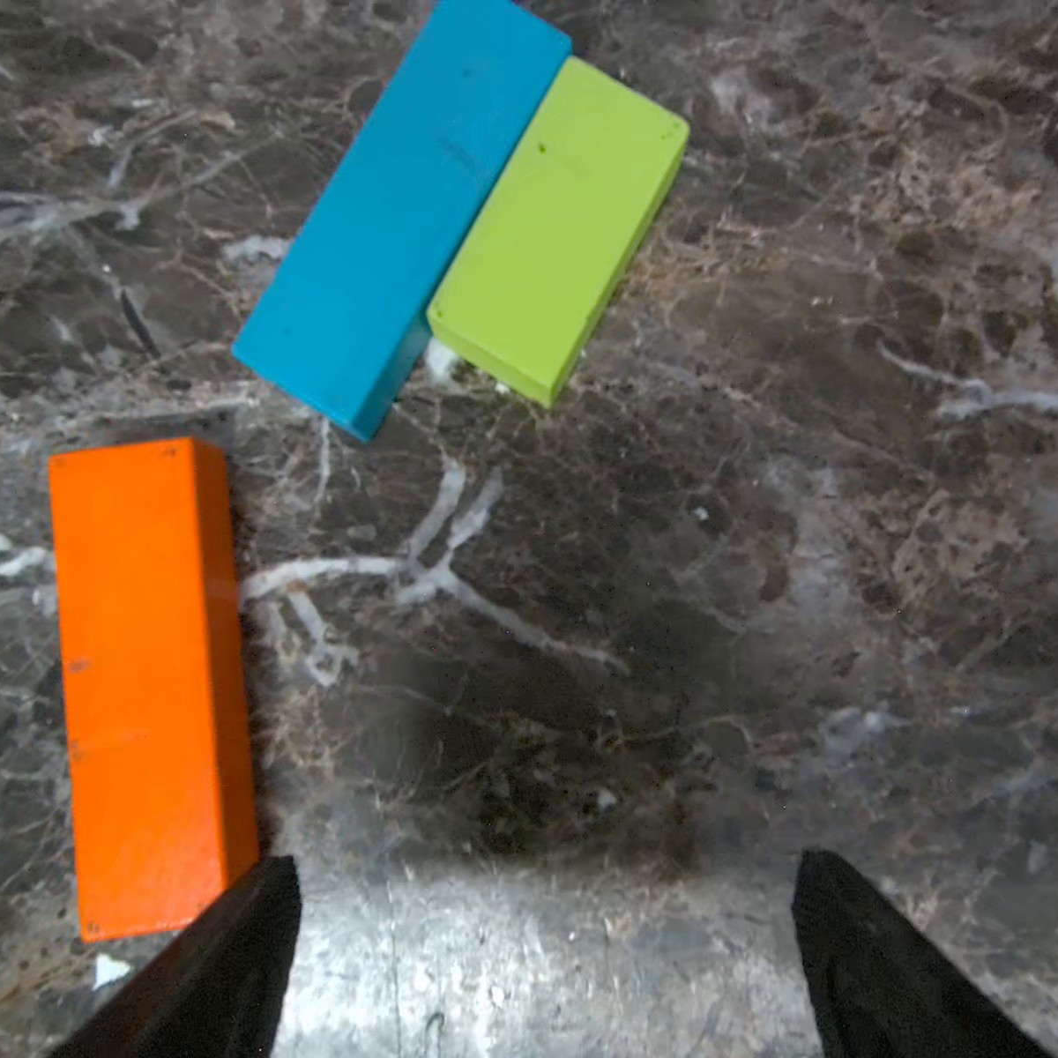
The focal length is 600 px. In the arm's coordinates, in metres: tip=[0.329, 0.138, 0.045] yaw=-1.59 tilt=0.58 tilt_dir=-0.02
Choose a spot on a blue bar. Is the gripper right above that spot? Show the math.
Blue bar: at (338, 328)
Spot straight below the gripper: (541, 812)
Error right in the picture: about -0.043 m
Error up in the picture: about 0.094 m
Picture right, in the arm's axes = (cos(yaw), sin(yaw)) = (cos(-1.59), sin(-1.59)) = (-0.019, -1.000)
Picture up, in the arm's axes = (-sin(yaw), cos(yaw)) = (1.000, -0.019)
Move = error right * picture right + error up * picture up = -0.043 * (-0.019, -1.000) + 0.094 * (1.000, -0.019) = (0.095, 0.041) m
Target = tip + move = (0.329, 0.138) + (0.095, 0.041) = (0.424, 0.179) m
Distance to move = sqrt(0.095^2 + 0.041^2) = 0.103 m
Lined up (within 0.02 m)? 0.103 >= 0.02, so no
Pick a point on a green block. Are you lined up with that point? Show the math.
Green block: at (596, 160)
Spot straight below the gripper: (541, 812)
Error right in the picture: about 0.011 m
Error up in the picture: about 0.128 m
Picture right, in the arm's axes = (cos(yaw), sin(yaw)) = (cos(-1.59), sin(-1.59)) = (-0.019, -1.000)
Picture up, in the arm's axes = (-sin(yaw), cos(yaw)) = (1.000, -0.019)
Move = error right * picture right + error up * picture up = 0.011 * (-0.019, -1.000) + 0.128 * (1.000, -0.019) = (0.128, -0.013) m
Target = tip + move = (0.329, 0.138) + (0.128, -0.013) = (0.457, 0.125) m
Distance to move = sqrt(0.128^2 + (-0.013)^2) = 0.129 m
Lined up (within 0.02 m)? 0.129 >= 0.02, so no
